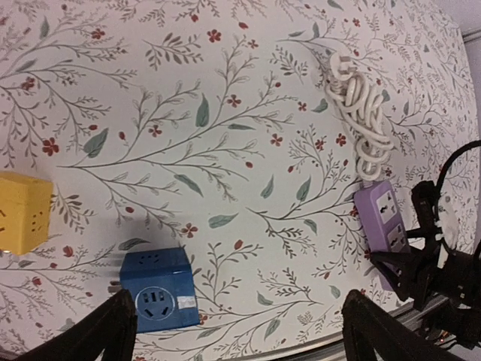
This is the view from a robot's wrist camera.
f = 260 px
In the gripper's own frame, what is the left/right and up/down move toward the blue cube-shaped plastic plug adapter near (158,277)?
left by 6.3 cm, down by 6.2 cm

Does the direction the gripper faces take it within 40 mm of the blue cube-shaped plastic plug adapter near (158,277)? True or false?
false

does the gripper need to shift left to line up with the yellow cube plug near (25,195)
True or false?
true

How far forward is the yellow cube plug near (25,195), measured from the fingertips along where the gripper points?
6.8 cm

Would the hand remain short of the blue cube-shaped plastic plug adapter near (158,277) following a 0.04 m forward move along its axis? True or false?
true

